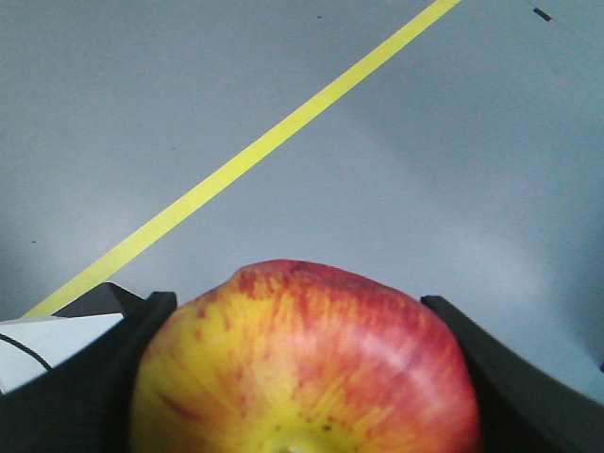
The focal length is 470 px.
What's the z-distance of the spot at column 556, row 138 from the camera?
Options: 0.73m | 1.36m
1.36m
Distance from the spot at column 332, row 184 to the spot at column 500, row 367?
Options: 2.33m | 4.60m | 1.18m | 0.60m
1.18m
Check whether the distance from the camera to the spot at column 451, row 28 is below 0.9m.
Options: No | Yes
No
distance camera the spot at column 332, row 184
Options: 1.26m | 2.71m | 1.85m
1.26m
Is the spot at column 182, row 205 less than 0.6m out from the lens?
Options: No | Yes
No
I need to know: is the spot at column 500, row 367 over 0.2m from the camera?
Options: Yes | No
No
